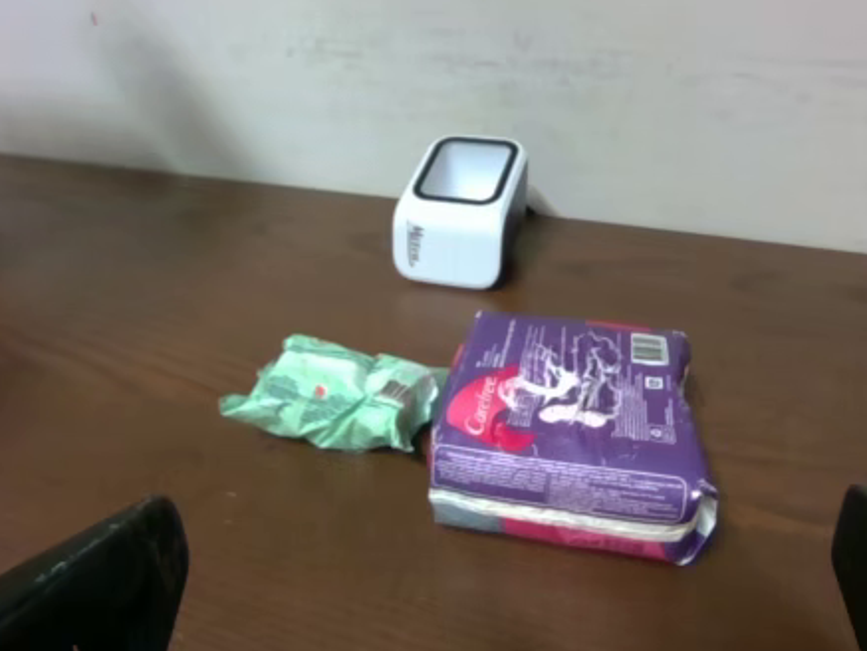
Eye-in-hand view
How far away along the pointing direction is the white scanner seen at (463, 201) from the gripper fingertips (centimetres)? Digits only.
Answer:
40.7
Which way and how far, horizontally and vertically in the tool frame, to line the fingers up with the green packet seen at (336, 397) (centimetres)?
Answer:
8.8 to the left, 10.8 down
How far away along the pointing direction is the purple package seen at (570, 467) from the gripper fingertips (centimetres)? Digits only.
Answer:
14.6
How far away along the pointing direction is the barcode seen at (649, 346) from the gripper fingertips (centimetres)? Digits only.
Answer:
22.9
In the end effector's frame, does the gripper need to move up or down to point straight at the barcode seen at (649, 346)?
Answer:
down
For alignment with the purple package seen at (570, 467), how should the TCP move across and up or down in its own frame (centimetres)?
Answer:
2.8 to the right, 9.7 down
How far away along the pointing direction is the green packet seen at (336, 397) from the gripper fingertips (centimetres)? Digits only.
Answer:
21.8
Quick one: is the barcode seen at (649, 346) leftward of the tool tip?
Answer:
no
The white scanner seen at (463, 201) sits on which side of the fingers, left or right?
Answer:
left
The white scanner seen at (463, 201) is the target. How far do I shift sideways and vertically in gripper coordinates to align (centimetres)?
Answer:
3.1 to the left, 5.2 down
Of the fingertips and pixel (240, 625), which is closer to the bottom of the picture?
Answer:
pixel (240, 625)
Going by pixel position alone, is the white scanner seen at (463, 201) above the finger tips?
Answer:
yes
